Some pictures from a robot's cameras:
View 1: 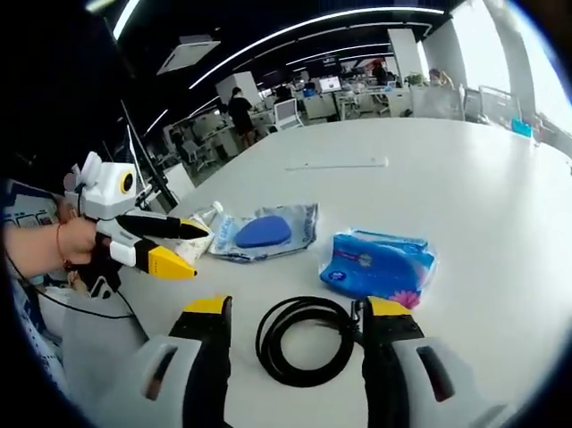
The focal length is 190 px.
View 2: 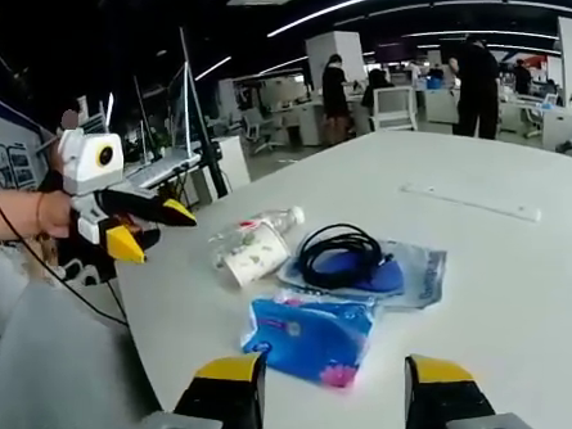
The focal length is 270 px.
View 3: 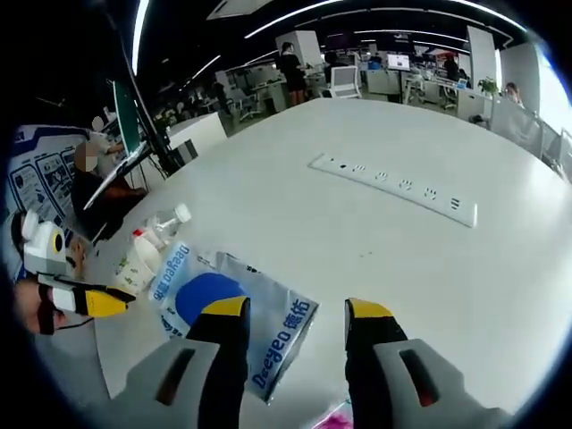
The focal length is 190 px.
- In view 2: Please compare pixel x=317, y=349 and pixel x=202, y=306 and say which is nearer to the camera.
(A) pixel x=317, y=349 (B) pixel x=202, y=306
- (A) pixel x=317, y=349
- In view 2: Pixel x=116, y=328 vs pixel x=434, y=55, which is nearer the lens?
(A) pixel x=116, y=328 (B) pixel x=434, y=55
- (A) pixel x=116, y=328
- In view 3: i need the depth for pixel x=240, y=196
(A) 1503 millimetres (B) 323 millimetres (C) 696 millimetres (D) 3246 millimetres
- (B) 323 millimetres
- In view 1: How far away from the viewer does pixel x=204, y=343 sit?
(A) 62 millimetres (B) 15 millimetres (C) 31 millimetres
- (A) 62 millimetres
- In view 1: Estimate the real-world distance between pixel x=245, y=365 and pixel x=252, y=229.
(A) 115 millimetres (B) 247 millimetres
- (B) 247 millimetres
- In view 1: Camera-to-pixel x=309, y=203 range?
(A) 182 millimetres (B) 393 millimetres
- (B) 393 millimetres
